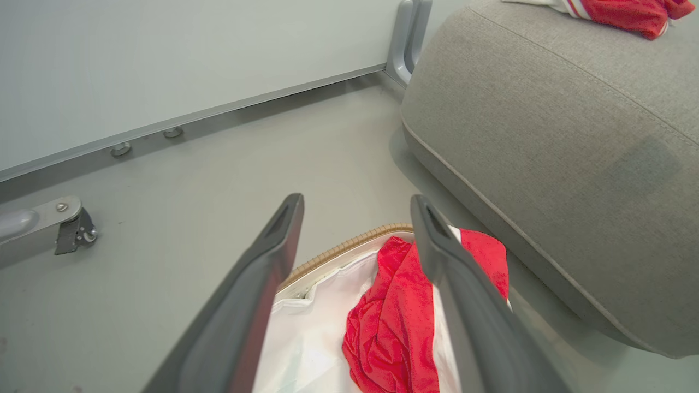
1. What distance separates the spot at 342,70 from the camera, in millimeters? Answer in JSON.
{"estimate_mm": 660}
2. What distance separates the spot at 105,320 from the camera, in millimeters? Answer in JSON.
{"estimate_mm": 361}
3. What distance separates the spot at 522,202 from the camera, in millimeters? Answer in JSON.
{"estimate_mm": 376}
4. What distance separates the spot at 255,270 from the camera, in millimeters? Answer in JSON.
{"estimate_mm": 71}
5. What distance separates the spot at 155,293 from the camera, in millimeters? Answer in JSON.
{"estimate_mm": 392}
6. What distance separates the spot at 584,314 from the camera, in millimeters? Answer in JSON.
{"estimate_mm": 386}
